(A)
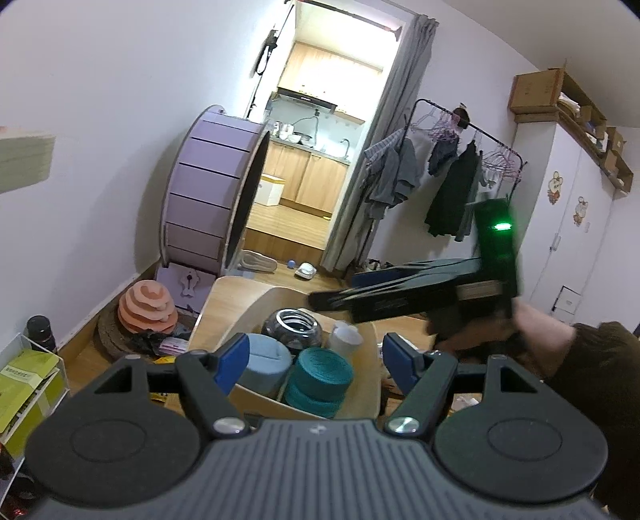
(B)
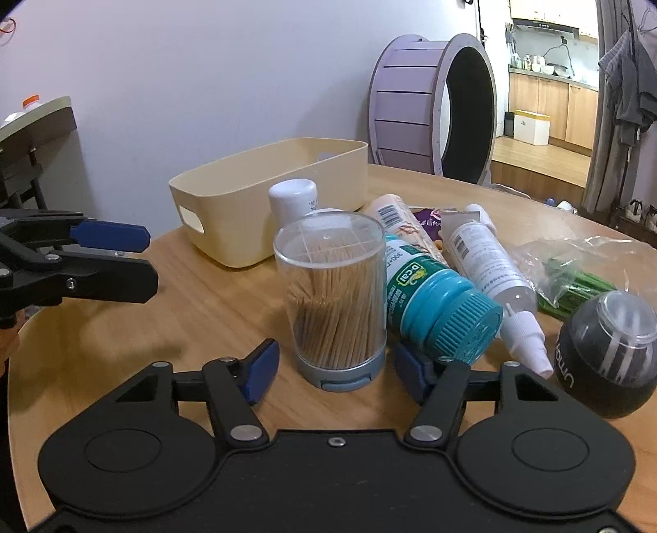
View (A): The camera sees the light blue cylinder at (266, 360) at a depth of 21 cm.
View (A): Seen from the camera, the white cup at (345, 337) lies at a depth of 30 cm.
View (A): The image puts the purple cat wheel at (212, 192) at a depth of 99 cm.
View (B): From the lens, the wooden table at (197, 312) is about 21 cm away.
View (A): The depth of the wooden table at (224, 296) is 44 cm.
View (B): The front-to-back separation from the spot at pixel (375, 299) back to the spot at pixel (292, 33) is 66 cm.
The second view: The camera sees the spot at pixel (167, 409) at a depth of 6 cm.
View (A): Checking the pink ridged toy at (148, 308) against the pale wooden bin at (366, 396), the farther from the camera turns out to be the pink ridged toy.
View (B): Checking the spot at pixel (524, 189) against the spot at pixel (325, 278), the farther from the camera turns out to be the spot at pixel (524, 189).
